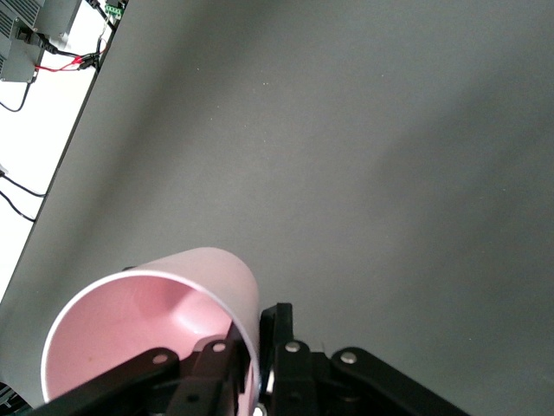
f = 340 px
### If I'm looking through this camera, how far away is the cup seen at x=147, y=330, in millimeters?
It's about 202 millimeters away.

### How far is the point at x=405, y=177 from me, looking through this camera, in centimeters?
It's roughly 46.4 centimeters from the lens.

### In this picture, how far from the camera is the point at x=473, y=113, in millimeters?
Somewhere near 417 millimeters.

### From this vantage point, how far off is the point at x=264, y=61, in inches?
About 18.6 inches.

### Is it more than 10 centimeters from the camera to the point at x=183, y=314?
Yep

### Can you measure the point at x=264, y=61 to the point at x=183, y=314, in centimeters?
About 37.6 centimeters.

